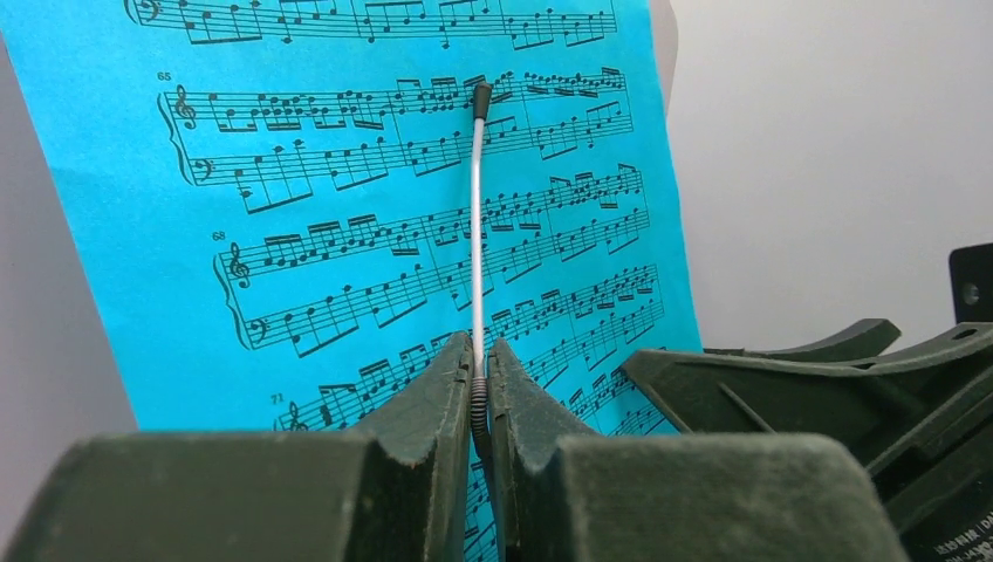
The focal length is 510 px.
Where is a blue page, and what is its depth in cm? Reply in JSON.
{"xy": [253, 123], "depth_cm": 13.4}
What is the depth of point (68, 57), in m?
0.113
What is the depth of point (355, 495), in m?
0.033
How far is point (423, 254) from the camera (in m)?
0.162
